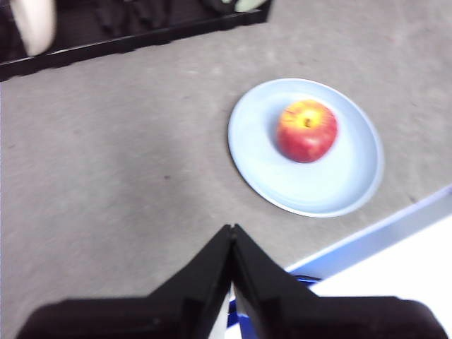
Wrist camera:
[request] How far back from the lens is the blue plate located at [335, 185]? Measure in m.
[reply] 0.406 m
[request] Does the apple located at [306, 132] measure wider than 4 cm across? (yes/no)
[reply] Yes
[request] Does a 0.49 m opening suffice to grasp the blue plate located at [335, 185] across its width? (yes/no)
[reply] Yes
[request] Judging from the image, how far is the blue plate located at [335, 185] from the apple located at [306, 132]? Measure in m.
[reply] 0.082 m
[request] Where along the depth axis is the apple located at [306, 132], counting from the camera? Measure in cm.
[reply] 37.8 cm
